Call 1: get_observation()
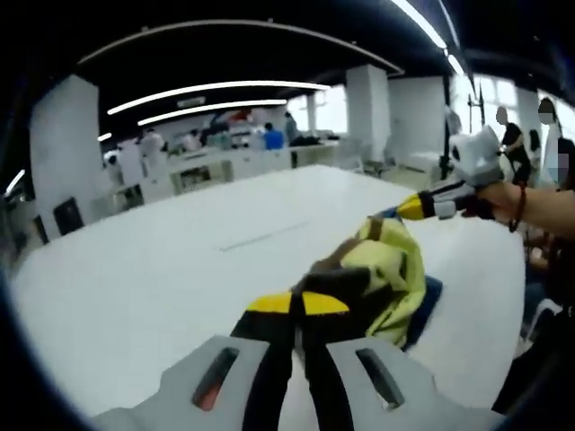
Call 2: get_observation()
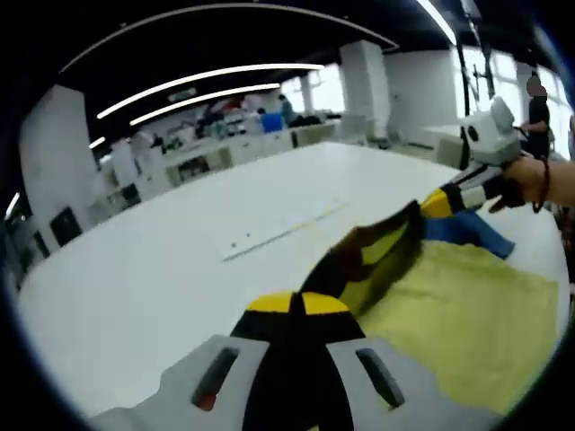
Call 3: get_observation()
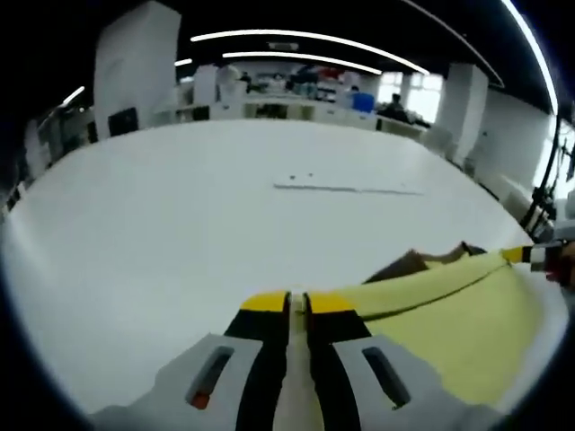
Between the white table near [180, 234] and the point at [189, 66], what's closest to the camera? white table near [180, 234]
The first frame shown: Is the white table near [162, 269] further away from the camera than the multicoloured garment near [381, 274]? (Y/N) Y
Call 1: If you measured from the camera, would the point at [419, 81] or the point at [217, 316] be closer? point at [217, 316]
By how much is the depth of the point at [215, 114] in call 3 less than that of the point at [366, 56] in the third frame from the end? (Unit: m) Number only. 1.27
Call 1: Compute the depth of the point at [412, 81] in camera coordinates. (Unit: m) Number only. 3.22
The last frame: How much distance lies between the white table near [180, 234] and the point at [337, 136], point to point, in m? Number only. 0.57
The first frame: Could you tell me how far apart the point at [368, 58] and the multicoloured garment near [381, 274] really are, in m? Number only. 4.85
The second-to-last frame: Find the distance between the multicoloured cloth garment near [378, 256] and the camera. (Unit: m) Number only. 0.15
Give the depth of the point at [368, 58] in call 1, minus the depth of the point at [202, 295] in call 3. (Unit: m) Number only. 2.91
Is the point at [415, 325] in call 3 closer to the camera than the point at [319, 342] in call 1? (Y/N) N
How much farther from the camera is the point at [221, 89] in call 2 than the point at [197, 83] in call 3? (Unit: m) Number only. 3.29
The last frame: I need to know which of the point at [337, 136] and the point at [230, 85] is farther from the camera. point at [230, 85]
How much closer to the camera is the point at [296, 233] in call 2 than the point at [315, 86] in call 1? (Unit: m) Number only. 4.51
